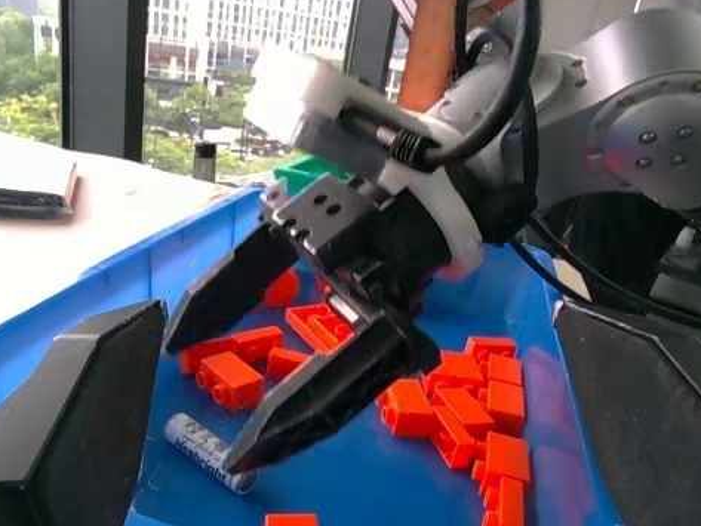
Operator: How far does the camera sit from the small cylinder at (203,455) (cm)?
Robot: approx. 22.6 cm
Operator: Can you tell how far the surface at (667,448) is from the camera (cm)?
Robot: approx. 7.4 cm
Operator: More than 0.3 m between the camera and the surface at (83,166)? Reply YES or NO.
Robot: YES
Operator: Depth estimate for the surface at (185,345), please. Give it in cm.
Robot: approx. 27.1 cm
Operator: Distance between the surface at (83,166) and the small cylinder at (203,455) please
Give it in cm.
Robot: approx. 58.2 cm
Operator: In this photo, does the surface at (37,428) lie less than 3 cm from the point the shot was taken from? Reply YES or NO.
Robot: NO
